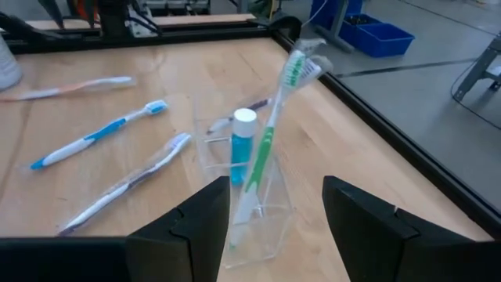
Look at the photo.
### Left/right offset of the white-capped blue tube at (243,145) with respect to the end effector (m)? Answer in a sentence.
I'd say 0.019 metres left.

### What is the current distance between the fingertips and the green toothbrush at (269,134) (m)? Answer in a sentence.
That's about 0.106 metres.

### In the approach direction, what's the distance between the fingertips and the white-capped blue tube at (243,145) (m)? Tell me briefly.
0.139 metres along the approach axis.

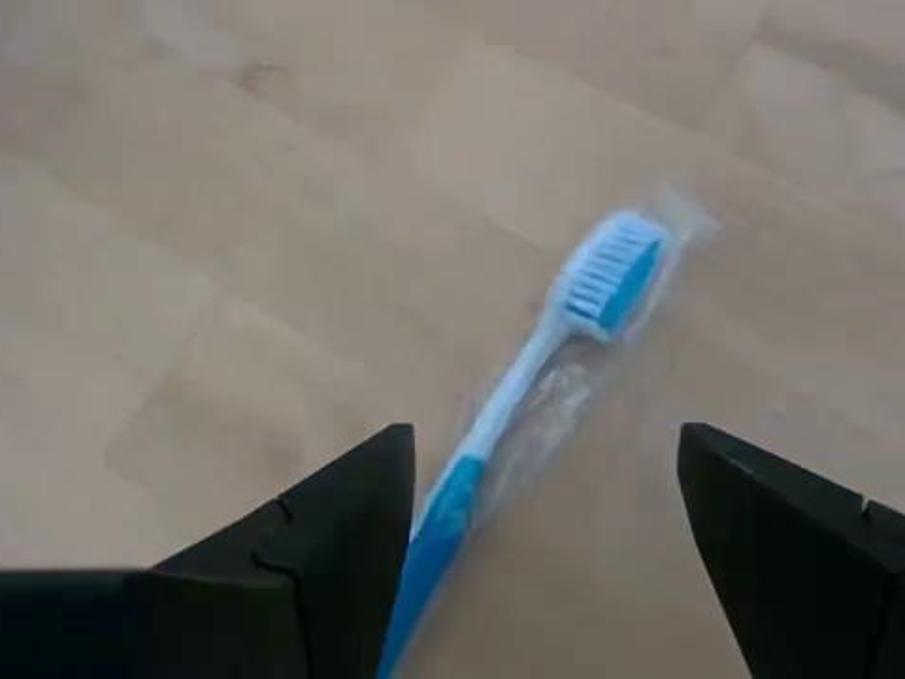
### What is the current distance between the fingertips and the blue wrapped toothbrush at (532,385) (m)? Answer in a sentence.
That's about 0.026 metres.

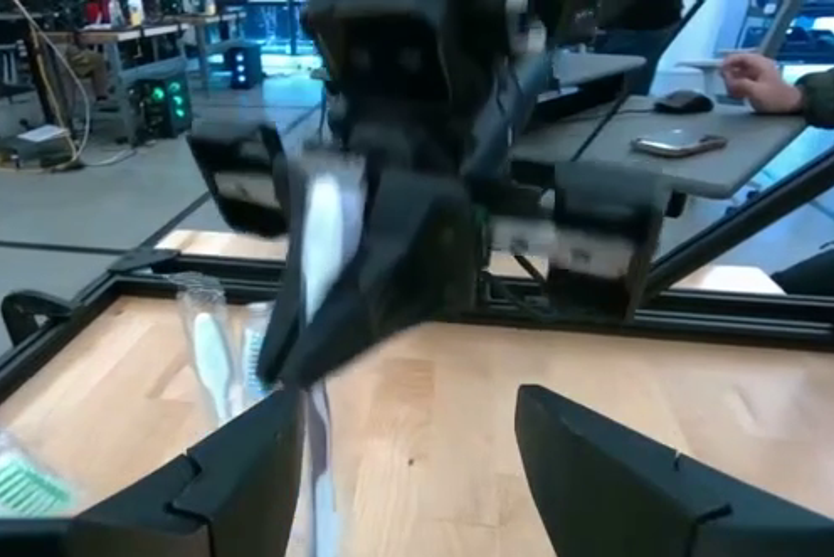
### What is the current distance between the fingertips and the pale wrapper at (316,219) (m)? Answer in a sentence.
That's about 0.083 metres.

